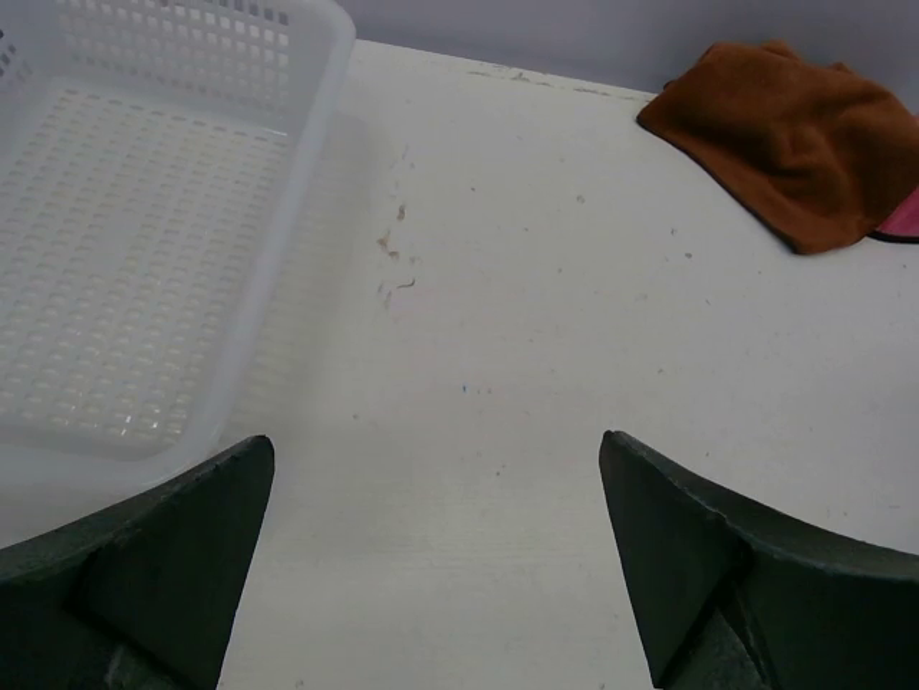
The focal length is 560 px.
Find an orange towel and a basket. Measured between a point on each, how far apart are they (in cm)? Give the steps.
Orange towel: at (793, 137), depth ≈ 53.6 cm
Basket: at (144, 230), depth ≈ 38.8 cm
Offset across the image ≈ 55.5 cm
Depth offset = 53.6 - 38.8 = 14.8 cm
Straight-line distance = √(offset across the image² + depth offset²) = √(55.5² + 14.8²) = 57.4 cm
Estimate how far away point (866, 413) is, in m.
0.460
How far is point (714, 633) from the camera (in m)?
0.085
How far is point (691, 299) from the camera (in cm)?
47.1
